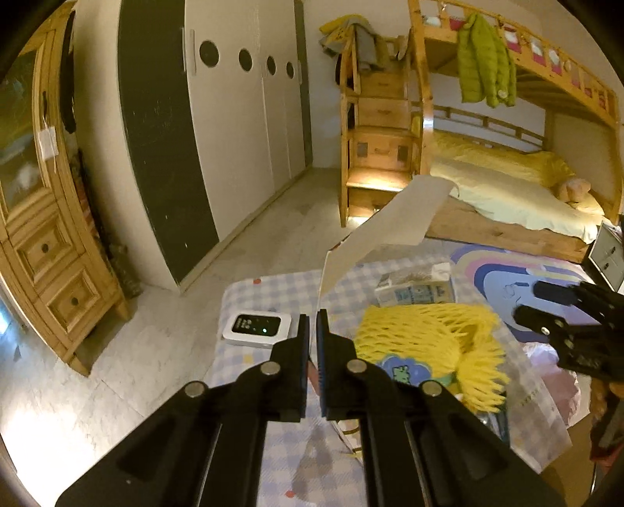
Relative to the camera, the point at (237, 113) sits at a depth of 45.4 inches.
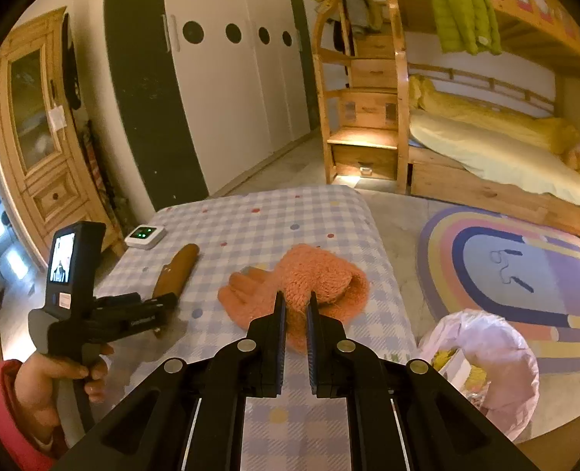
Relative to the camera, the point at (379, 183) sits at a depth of 53.4 inches.
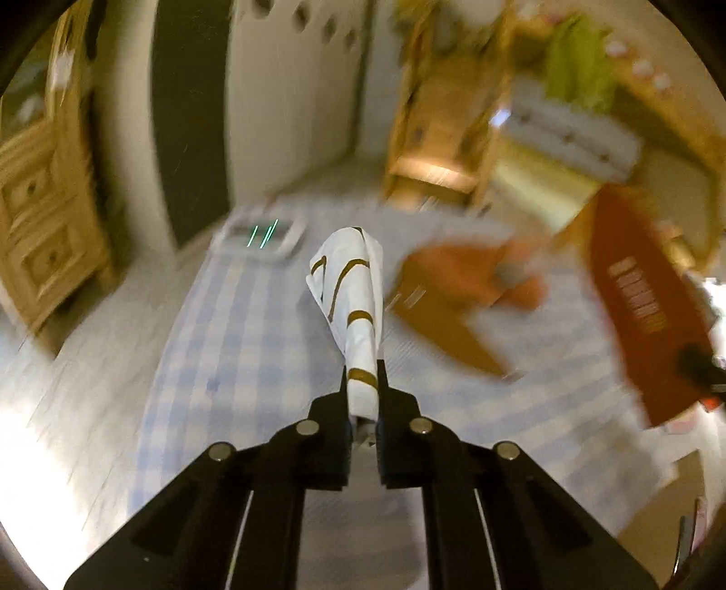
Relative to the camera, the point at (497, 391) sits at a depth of 7.1 inches.
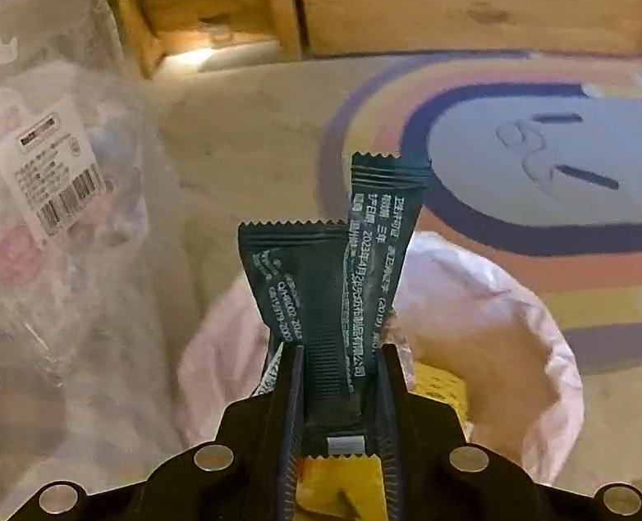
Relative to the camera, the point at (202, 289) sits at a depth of 30.5 inches.
